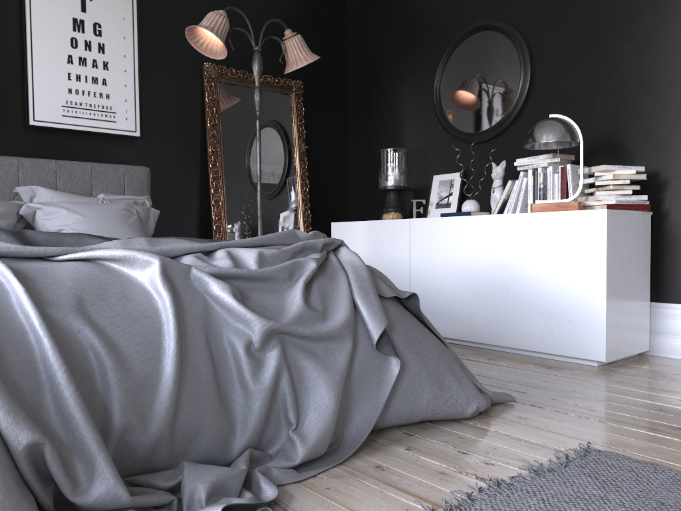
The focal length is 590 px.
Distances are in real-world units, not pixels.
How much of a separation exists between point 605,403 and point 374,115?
12.0ft

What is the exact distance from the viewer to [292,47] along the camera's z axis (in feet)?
14.8

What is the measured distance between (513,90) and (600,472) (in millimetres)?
3220

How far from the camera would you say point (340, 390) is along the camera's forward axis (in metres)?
2.00

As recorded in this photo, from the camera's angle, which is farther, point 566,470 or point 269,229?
point 269,229

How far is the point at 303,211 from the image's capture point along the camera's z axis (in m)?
5.33

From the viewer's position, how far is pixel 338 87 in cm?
574

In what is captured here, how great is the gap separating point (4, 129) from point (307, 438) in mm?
3302

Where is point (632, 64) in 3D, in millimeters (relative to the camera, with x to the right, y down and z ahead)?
(1836, -1274, 3711)

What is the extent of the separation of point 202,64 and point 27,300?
146 inches

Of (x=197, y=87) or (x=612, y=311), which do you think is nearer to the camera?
(x=612, y=311)

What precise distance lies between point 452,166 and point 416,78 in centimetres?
89

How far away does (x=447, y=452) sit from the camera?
2017mm

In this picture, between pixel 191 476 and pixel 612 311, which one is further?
pixel 612 311

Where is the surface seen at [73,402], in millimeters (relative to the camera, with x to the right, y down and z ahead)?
(-661, 334, 1459)

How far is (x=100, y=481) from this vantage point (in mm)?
1408

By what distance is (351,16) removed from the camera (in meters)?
5.74

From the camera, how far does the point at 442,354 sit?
7.87 feet

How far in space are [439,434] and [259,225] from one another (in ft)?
8.58

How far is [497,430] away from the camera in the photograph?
2.24 m

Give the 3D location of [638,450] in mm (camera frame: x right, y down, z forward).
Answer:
(1020, 625, 2016)

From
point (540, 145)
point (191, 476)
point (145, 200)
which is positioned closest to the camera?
point (191, 476)

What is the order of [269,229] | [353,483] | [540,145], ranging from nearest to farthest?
[353,483] → [540,145] → [269,229]
